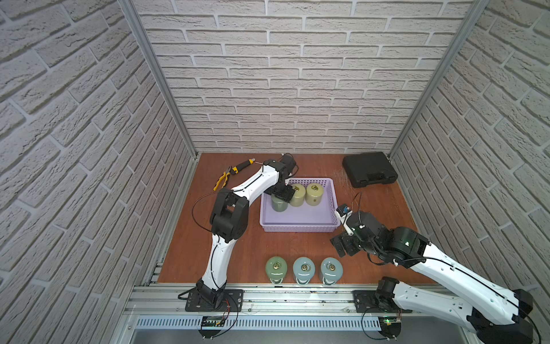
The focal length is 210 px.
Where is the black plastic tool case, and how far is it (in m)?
(370, 168), 1.088 m
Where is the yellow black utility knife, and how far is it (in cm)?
(235, 170), 112.9 cm
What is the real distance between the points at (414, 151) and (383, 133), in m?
0.186
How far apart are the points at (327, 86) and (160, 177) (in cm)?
86.2
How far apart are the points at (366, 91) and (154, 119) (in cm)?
95.6
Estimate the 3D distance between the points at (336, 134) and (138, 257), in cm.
108.0
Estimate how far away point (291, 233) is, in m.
0.921
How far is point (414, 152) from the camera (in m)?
1.060
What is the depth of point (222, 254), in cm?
59.8
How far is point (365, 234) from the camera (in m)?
0.531
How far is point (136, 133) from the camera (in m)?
0.770
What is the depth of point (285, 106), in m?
1.026
